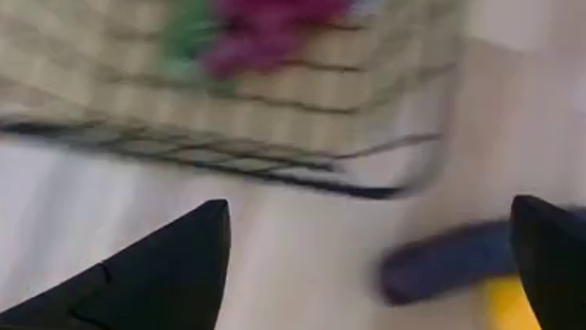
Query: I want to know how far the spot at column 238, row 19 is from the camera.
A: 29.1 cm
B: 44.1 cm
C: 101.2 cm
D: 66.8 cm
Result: A
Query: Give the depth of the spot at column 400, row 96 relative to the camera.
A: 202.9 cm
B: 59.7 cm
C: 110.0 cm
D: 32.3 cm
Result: D
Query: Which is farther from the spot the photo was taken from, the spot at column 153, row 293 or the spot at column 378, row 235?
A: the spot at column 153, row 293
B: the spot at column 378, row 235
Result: B
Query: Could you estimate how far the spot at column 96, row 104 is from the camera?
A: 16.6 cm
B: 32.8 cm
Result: B
